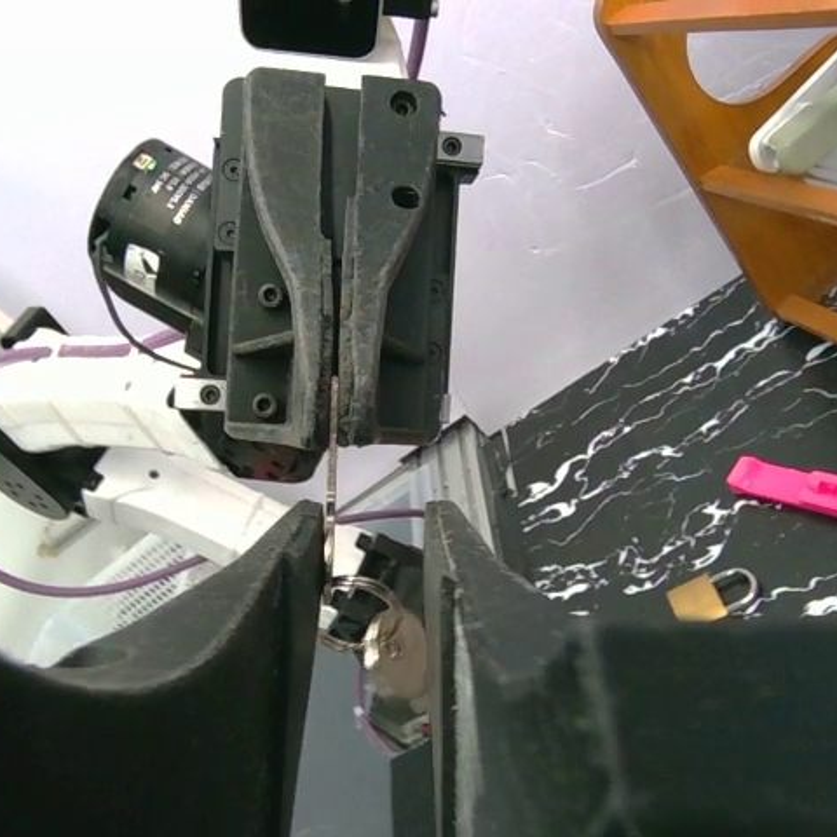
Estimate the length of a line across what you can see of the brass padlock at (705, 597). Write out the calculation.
True size ≈ 5.7 cm
Edge pixels: (670, 605), (757, 587)
Size in the image = √((757 - 670)² + (605 - 587)²) = 89 px
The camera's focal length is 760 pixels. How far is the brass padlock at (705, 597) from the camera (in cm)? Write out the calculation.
Depth = focal length × true size / size in the image = 760 × 5.7 / 89 = 48.7 cm
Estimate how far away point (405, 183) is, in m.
0.195
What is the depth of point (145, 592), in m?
1.039
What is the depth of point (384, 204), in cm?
18.8
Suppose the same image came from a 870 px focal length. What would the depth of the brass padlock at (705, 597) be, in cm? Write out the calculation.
Depth = focal length × true size / size in the image = 870 × 5.7 / 89 = 55.7 cm
